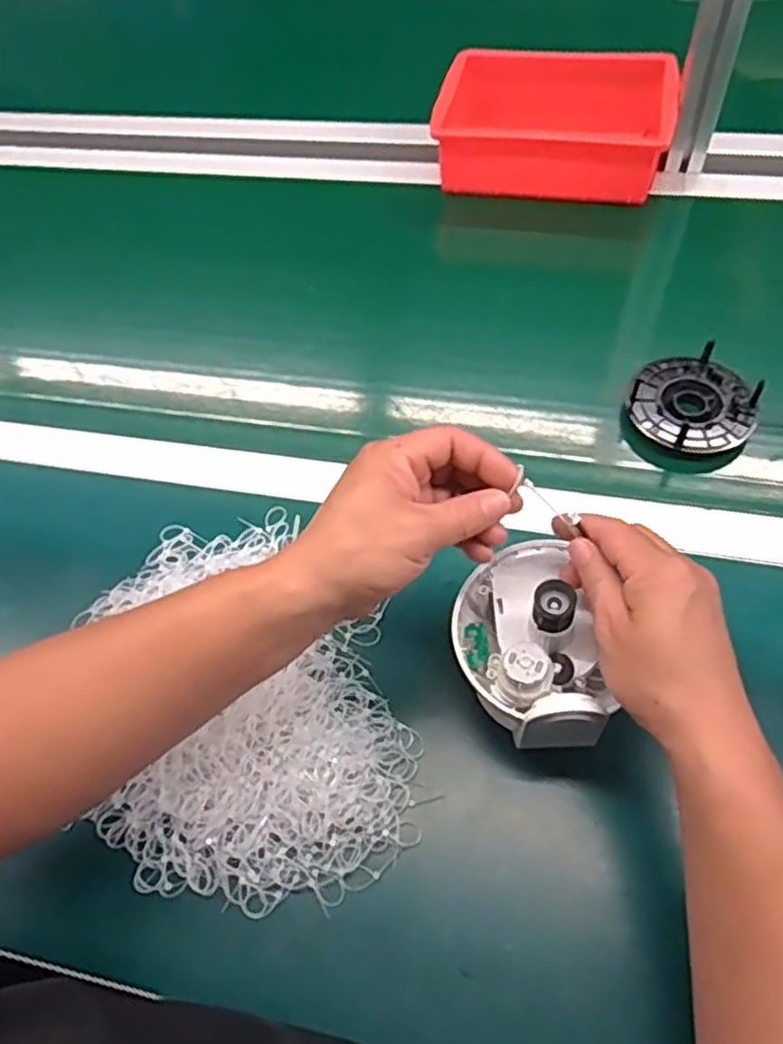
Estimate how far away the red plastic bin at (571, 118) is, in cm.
78.4
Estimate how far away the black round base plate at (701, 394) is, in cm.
58.5
